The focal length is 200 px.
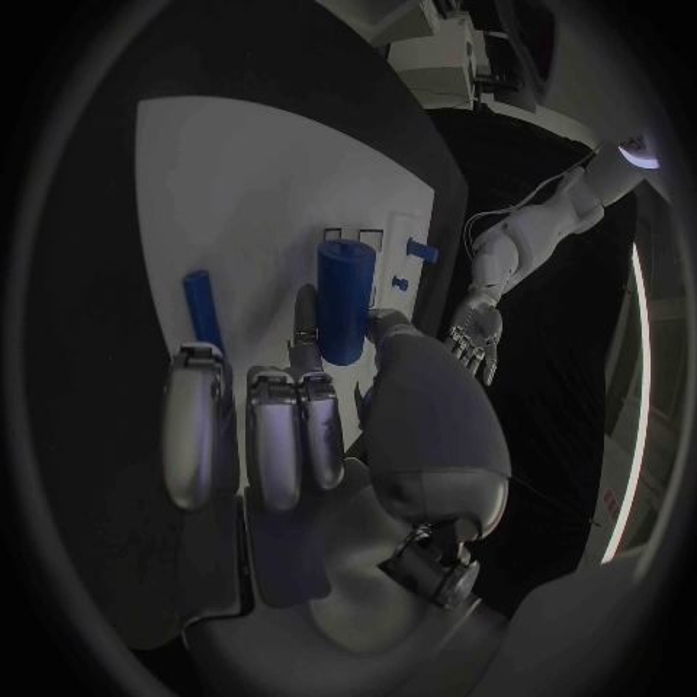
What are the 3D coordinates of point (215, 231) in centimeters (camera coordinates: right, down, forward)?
(-7.2, -5.2, 8.9)

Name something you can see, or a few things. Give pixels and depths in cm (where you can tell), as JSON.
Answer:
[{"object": "slim blue pin", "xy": [201, 308], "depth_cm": 8.4}, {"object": "blue cylinder", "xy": [343, 296]}]

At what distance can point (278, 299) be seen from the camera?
13.9 cm

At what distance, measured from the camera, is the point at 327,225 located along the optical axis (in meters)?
0.150

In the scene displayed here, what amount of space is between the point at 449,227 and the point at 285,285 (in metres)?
0.488

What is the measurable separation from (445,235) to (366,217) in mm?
354

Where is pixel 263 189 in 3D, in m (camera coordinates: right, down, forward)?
(-0.050, -0.079, 0.101)

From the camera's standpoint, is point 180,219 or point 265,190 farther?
point 265,190

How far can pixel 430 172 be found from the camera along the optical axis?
262mm

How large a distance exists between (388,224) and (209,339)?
0.210 m

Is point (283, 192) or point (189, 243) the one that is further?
point (283, 192)

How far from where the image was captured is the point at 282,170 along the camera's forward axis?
105 millimetres

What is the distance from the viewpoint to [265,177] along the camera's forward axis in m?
0.099

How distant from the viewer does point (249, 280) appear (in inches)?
4.57

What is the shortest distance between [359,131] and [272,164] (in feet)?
0.315

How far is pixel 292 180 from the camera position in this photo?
11.3 cm

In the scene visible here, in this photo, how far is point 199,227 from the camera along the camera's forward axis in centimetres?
8.1

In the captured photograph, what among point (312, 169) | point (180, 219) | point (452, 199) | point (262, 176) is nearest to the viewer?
point (180, 219)
